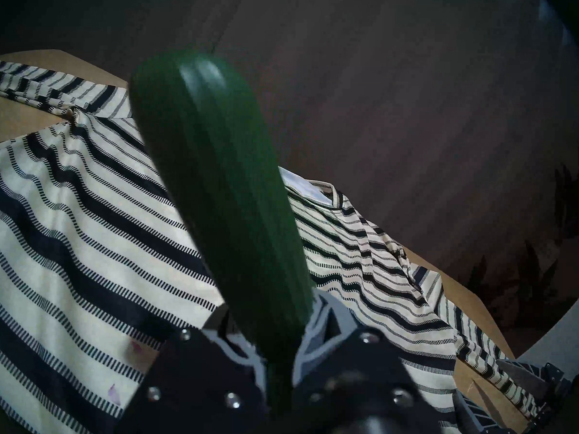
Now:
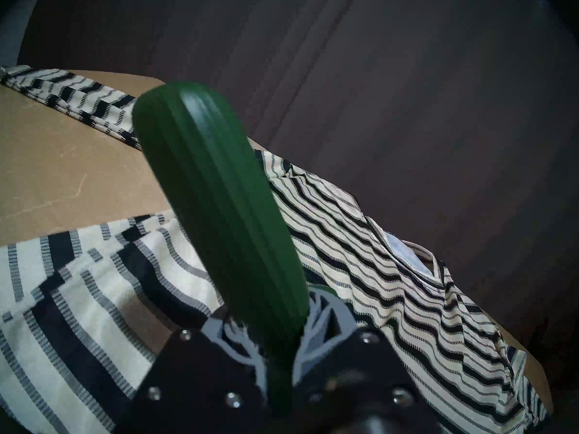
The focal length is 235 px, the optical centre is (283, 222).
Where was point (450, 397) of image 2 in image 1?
hidden
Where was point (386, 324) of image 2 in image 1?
hidden
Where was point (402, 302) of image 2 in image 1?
hidden
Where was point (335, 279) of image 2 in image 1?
hidden
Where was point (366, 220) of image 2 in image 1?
hidden
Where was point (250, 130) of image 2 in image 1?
hidden
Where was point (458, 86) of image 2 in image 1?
[371, 37]
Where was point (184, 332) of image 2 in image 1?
on the gripper
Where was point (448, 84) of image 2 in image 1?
[361, 36]
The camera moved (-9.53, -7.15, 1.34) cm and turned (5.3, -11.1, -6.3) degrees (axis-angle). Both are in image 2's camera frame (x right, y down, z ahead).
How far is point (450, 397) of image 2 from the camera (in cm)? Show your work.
In image 1: hidden, so can't triangulate
Depth by eye ≈ 18.2 cm
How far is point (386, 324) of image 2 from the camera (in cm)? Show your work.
In image 1: hidden, so can't triangulate
Depth by eye ≈ 22.5 cm
